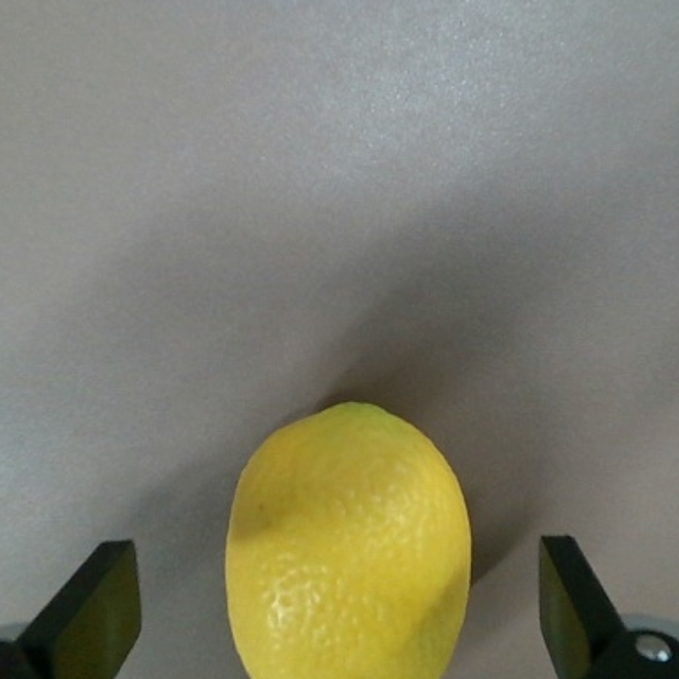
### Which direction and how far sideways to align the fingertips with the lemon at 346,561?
right 0.2 centimetres

